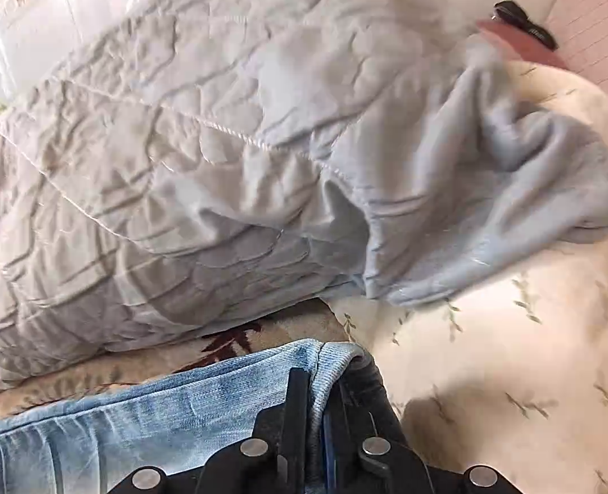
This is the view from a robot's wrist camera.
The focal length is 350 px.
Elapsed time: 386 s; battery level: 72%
Q: How far into the scene is the point at [297, 265], counting from the camera? Roughly is fine.
A: roughly 22 cm
Q: Find the depth of the pale blue quilted duvet seen at [200, 164]. Roughly is fine.
A: roughly 19 cm
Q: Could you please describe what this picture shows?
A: A black gripper is at the edge of some light blue denim, with a grey quilted cover and cream fabric with a leafy sprig pattern lying nearby.
Q: What depth does the camera see the point at [177, 284] at? Roughly is fine.
A: roughly 23 cm
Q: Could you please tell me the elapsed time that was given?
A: The elapsed time given was 386 s.
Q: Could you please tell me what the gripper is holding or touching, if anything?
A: The gripper is holding the edge of a piece of blue denim.
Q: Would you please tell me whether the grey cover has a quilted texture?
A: Yes, it does.
